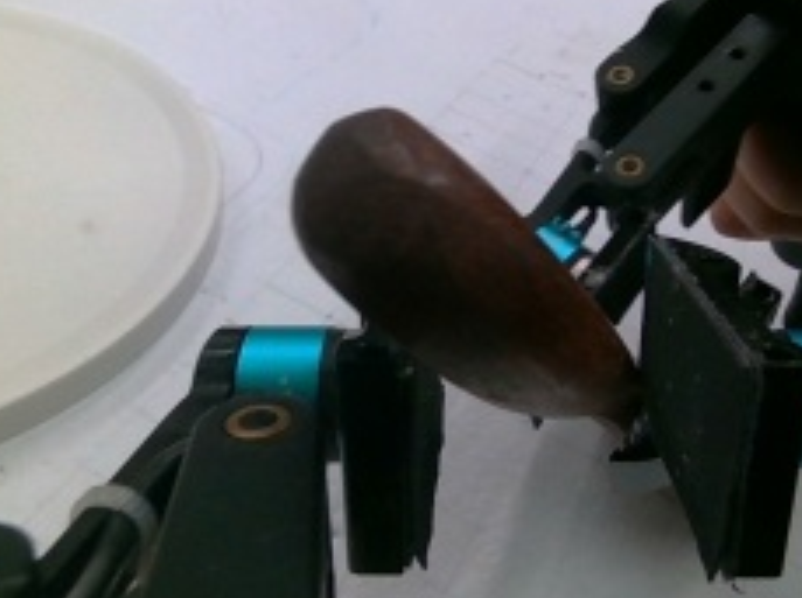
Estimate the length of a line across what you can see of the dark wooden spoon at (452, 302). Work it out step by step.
Real size ≈ 1.6 cm
Endpoints: (407, 348), (526, 229)
Size in the image = √((526 - 407)² + (348 - 229)²) = 168 px
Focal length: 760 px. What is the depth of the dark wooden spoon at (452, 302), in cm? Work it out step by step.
Distance = focal length × real size / size in the image = 760 × 1.6 / 168 = 7.2 cm
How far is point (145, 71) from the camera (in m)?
0.291
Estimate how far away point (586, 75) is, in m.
0.398
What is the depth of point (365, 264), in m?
0.069
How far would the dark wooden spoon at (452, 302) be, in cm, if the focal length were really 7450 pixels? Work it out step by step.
Distance = focal length × real size / size in the image = 7450 × 1.6 / 168 = 71.0 cm
